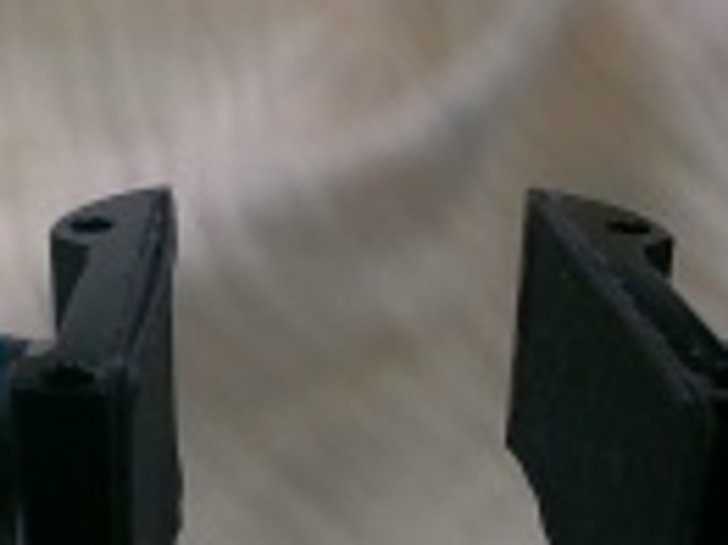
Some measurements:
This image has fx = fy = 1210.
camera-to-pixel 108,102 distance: 21.6 cm.
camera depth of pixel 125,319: 8.1 cm.
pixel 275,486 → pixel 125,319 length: 10.4 cm.
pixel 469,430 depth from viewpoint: 19.1 cm.
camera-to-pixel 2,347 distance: 8.0 cm.
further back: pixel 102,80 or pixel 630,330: Pixel 102,80.
